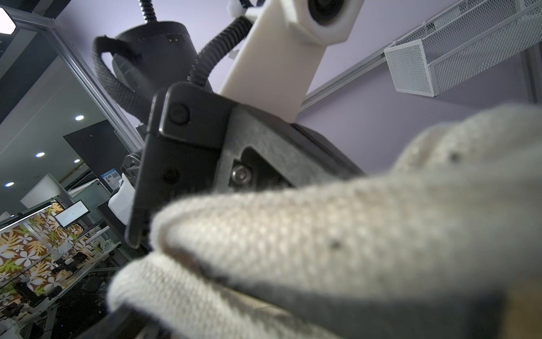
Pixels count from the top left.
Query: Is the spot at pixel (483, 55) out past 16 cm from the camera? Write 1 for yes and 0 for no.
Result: 1
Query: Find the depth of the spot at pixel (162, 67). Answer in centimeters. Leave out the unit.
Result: 13
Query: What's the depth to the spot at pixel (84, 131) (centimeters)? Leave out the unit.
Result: 67
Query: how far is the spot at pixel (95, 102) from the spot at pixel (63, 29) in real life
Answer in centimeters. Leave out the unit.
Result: 20
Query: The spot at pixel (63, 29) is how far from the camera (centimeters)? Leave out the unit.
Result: 57
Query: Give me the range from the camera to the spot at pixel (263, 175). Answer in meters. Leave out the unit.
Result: 0.07
